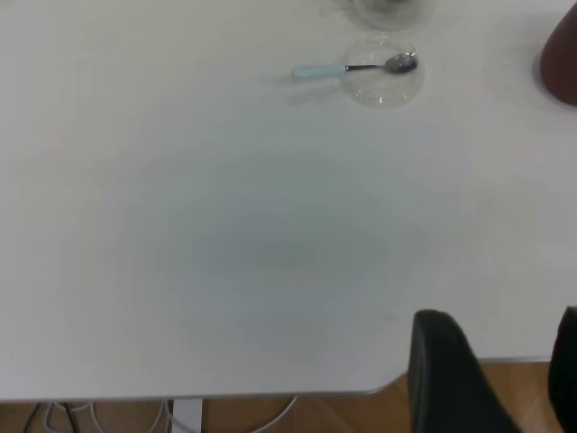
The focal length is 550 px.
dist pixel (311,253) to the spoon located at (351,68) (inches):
8.4
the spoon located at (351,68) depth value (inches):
23.0
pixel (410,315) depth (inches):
18.6
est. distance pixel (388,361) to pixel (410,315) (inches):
1.8
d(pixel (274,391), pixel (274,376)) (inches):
0.5
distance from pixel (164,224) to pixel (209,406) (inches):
27.0
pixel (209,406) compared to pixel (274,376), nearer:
pixel (274,376)
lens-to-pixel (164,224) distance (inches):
19.9
